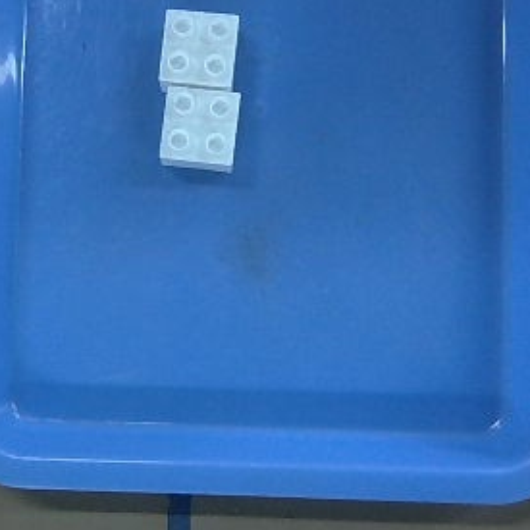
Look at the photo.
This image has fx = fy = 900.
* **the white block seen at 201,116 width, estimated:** 3.1cm.
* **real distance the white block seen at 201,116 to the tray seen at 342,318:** 10.8cm.
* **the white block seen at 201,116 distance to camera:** 38.5cm.
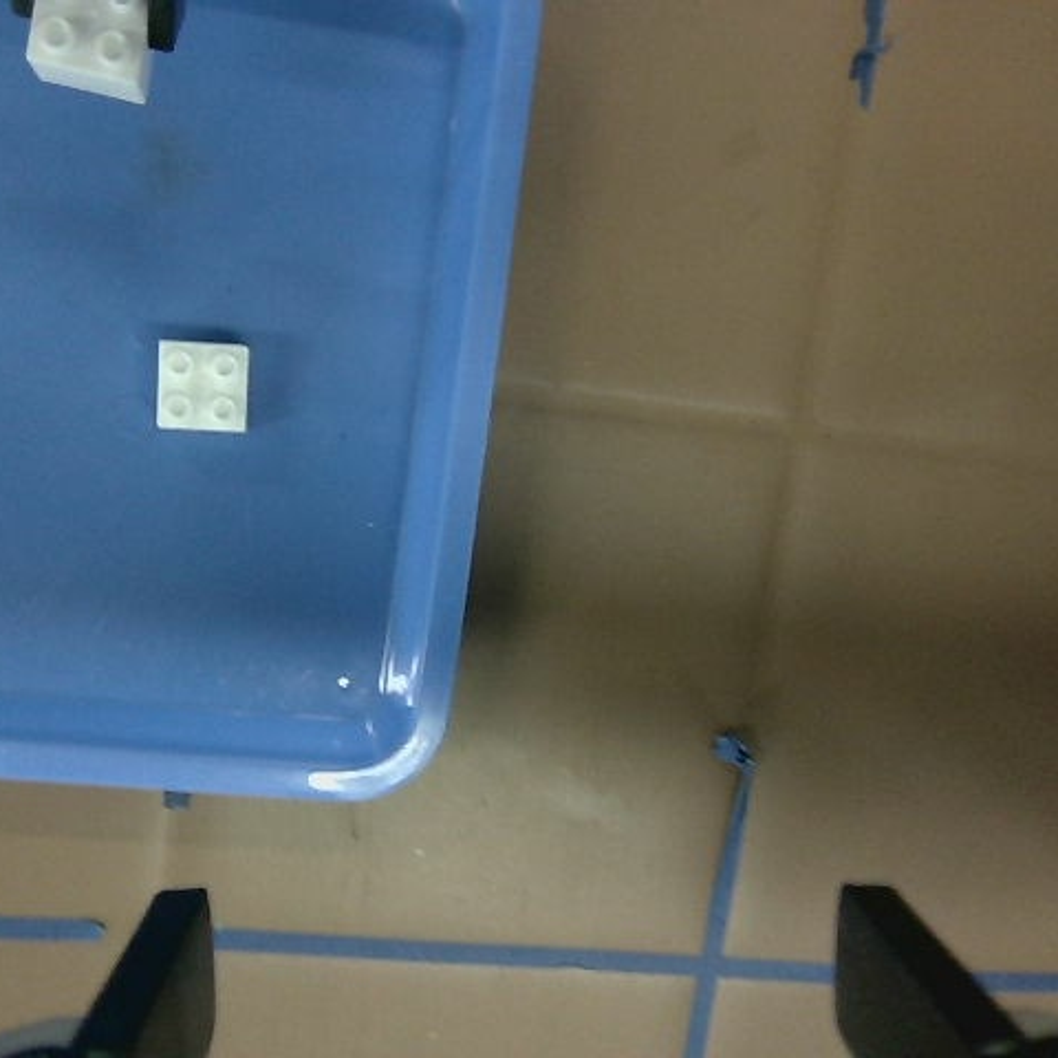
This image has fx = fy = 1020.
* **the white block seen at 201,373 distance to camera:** 37.3cm.
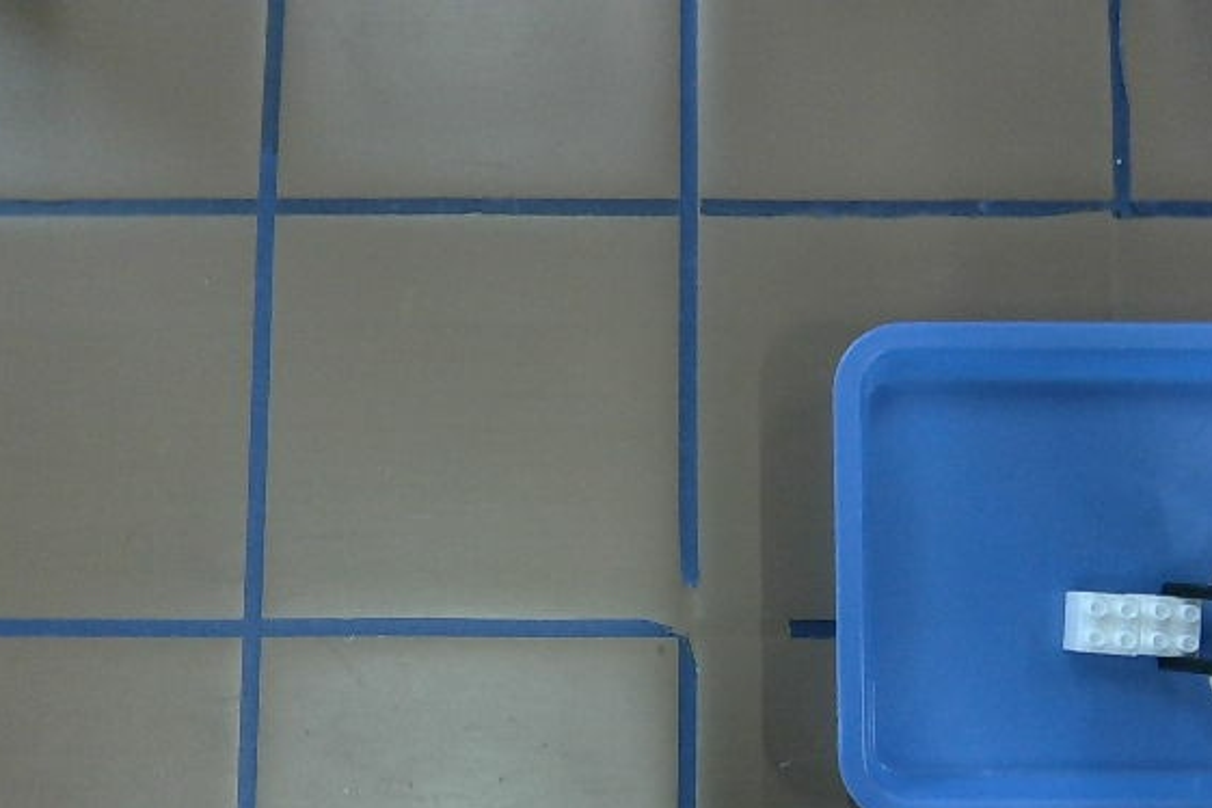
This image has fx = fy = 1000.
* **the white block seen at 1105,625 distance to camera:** 52.7cm.
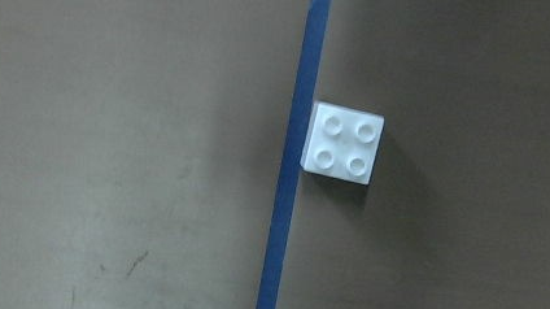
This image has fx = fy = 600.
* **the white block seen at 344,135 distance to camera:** 27.0cm.
